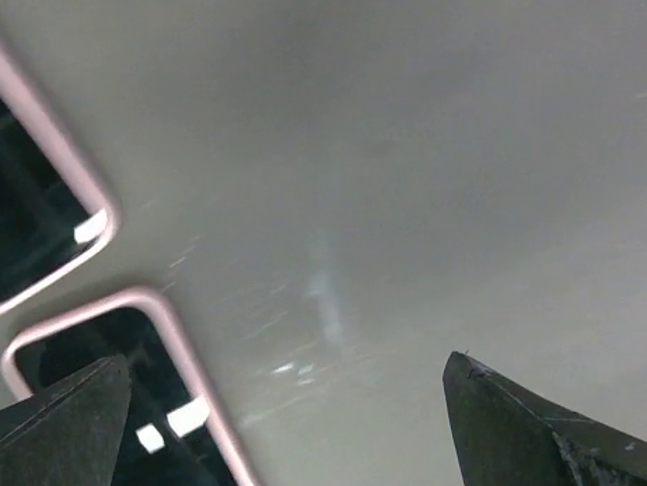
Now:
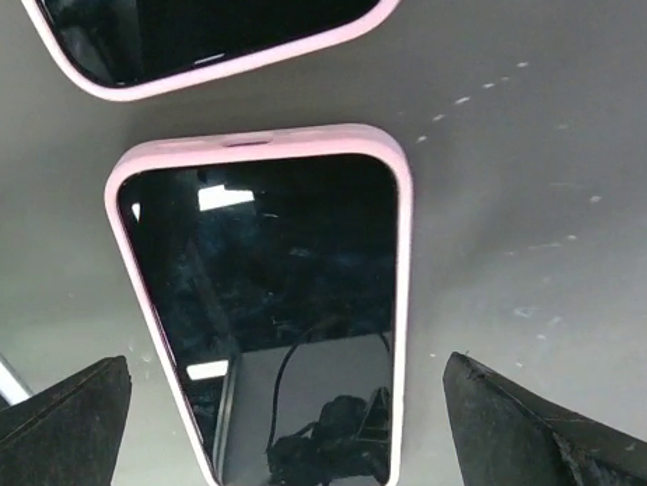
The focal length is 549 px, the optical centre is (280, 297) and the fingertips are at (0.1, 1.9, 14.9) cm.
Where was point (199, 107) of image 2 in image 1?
[43, 307]
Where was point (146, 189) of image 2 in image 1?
[29, 354]
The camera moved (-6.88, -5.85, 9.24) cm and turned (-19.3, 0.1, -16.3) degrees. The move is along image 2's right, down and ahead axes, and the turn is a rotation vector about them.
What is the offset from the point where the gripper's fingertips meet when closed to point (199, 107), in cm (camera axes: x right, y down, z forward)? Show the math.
Match in image 1: (43, 307)
Lens distortion: small
Without the rotation = (43, 307) rotated by (19.3, -0.1, 16.3) degrees = (59, 44)
Disparity in x = 59 - 199 = -140 px
Pixels from centre = 59 - 280 = -221 px
Depth = (focal length * move right - pixels from centre * move ahead) / disparity = (549 * (-6.88) - (-221) * 9.24) / (-140) = (-3777.12 - (-2042.04)) / (-140) = -1735.08 / (-140) = 12.4 cm
Right of the camera = (x - centre x) * depth / focal length = (199 - 280) * 12.4 / 549 = -1.8 cm
Down from the camera = (y - centre y) * depth / focal length = (107 - 297) * 12.4 / 549 = -4.3 cm
From the fingertips = (right, down, depth) - fingertips = (-1.8, -4.3, 12.4) - (0.1, 1.9, 14.9) = (-1.9, -6.2, -2.5) cm
Between the fingers? no
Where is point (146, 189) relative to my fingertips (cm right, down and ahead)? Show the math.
Match in image 1: (29, 354)
Lens distortion: small
Without the rotation = (29, 354) rotated by (19.3, -0.1, 16.3) degrees = (37, 91)
Disparity in x = 37 - 146 = -109 px
Pixels from centre = 37 - 280 = -243 px
Depth = (focal length * move right - pixels from centre * move ahead) / disparity = (549 * (-6.88) - (-243) * 9.24) / (-109) = (-3777.12 - (-2245.32)) / (-109) = -1531.8 / (-109) = 14.1 cm
Right of the camera = (x - centre x) * depth / focal length = (146 - 280) * 14.1 / 549 = -3.4 cm
Down from the camera = (y - centre y) * depth / focal length = (189 - 297) * 14.1 / 549 = -2.8 cm
From the fingertips = (right, down, depth) - fingertips = (-3.4, -2.8, 14.1) - (0.1, 1.9, 14.9) = (-3.5, -4.7, -0.8) cm
Between the fingers? no
